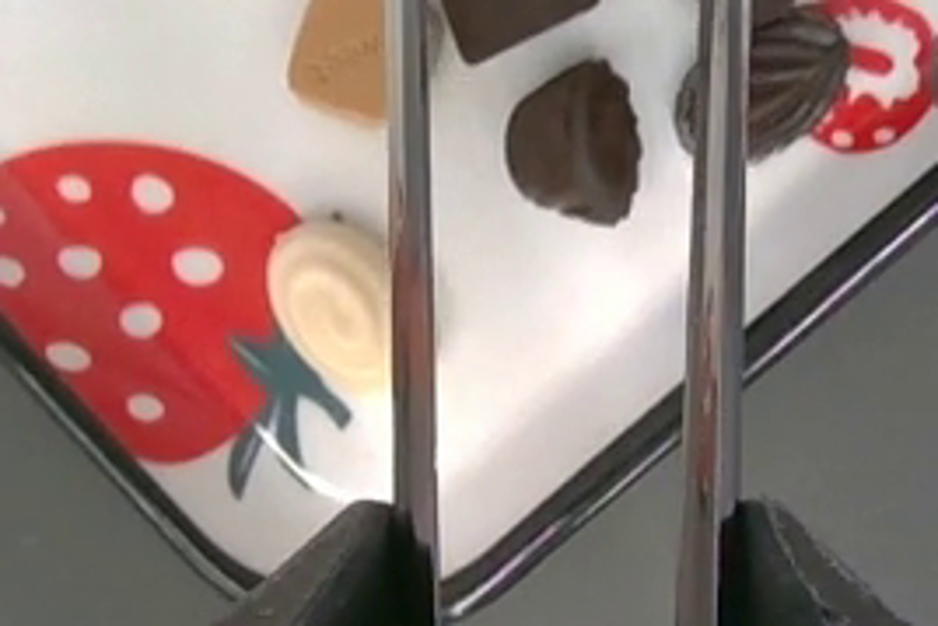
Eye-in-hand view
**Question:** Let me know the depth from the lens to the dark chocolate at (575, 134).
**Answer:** Somewhere near 247 mm.

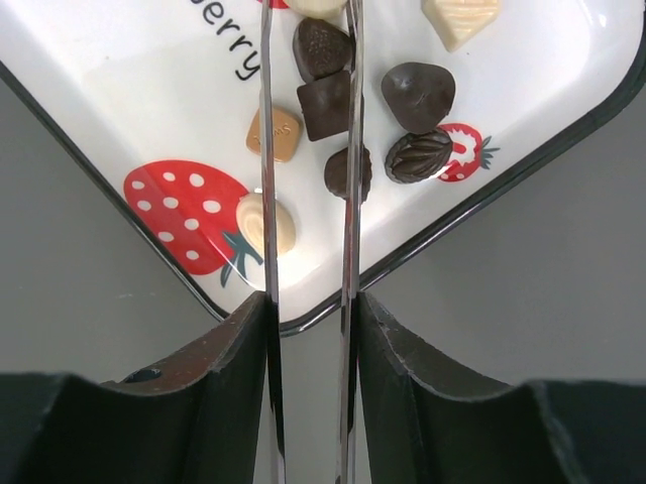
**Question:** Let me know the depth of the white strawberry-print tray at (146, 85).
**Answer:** Somewhere near 207 mm.

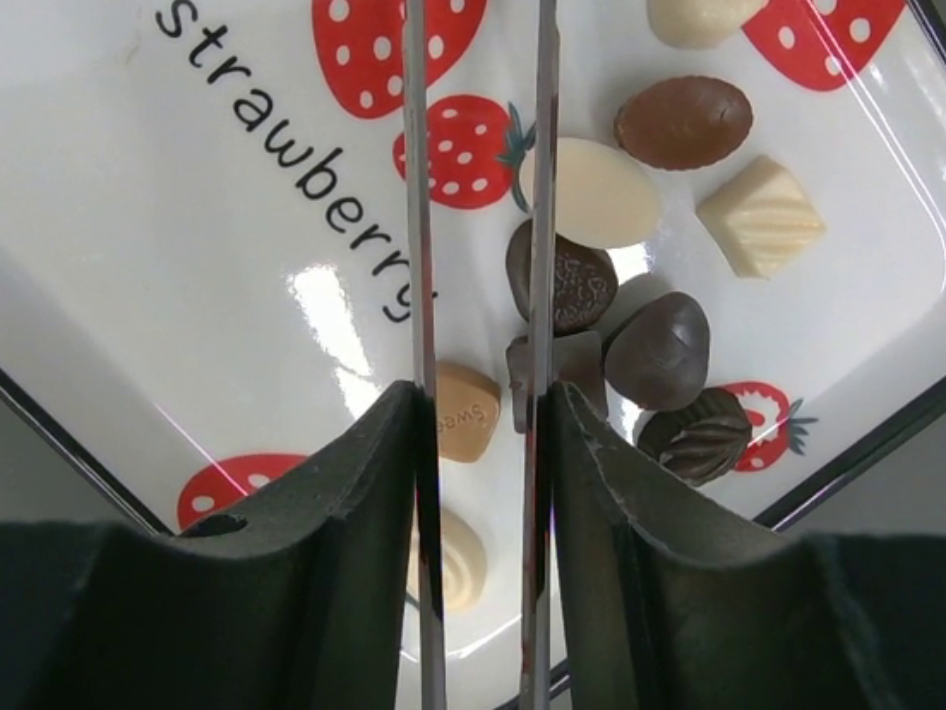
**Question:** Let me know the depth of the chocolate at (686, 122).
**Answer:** Somewhere near 179 mm.

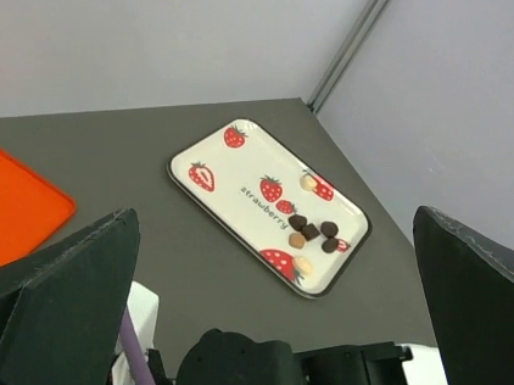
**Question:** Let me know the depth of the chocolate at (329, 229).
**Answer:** Somewhere near 872 mm.

